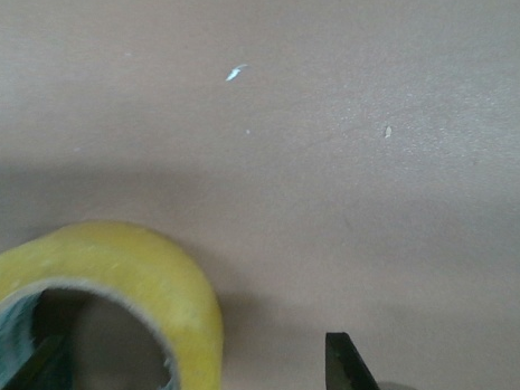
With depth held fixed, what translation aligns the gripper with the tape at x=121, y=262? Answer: left 27 millimetres, then up 33 millimetres
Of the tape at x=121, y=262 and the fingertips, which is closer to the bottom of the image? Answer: the fingertips
